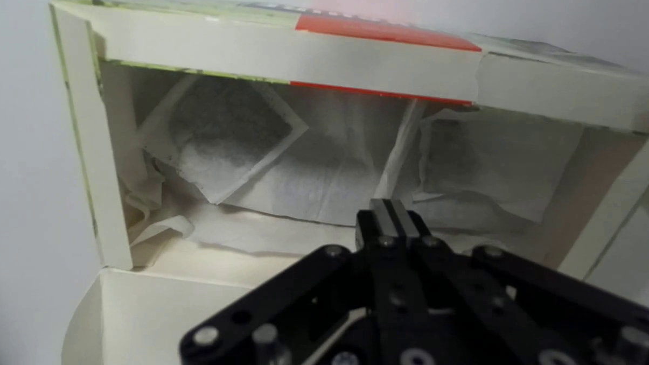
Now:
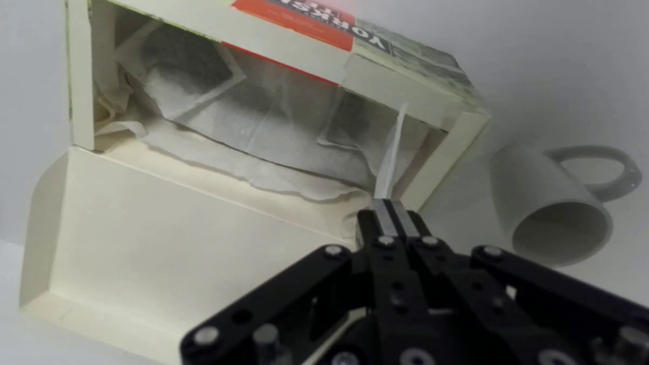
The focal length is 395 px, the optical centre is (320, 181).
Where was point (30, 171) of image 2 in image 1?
[61, 295]
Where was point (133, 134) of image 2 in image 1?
[178, 234]
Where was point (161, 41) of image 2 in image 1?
[193, 109]
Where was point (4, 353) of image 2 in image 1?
out of view
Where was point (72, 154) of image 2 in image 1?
[105, 279]
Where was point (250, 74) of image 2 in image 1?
[312, 122]
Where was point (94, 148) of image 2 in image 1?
[133, 265]
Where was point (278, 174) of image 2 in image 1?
hidden
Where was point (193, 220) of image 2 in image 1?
hidden
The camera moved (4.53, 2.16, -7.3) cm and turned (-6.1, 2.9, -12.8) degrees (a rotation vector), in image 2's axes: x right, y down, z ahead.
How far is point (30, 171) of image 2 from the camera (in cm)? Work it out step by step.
Match in image 1: (61, 295)
Lens distortion: small
Without the rotation = (61, 295) rotated by (6.1, -2.9, 12.8) degrees = (22, 191)
Parallax in y = 191 - 171 = 20 px
Pixels from centre = 191 - 181 = 10 px
Depth = (focal length * move down - pixels from centre * move ahead) / parallax = (395 * 2.16 - 10 * (-7.3)) / 20 = (853.2 - (-73)) / 20 = 926.2 / 20 = 46.3 cm
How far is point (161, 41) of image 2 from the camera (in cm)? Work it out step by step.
Match in image 1: (193, 109)
Lens distortion: small
Without the rotation = (193, 109) rotated by (6.1, -2.9, 12.8) degrees = (192, 33)
Parallax in x = 192 - 161 = 31 px
Pixels from centre = 192 - 320 = -128 px
Depth = (focal length * move right - pixels from centre * move ahead) / parallax = (395 * 4.53 - (-128) * (-7.3)) / 31 = (1789.35 - 934.4) / 31 = 854.95 / 31 = 27.6 cm
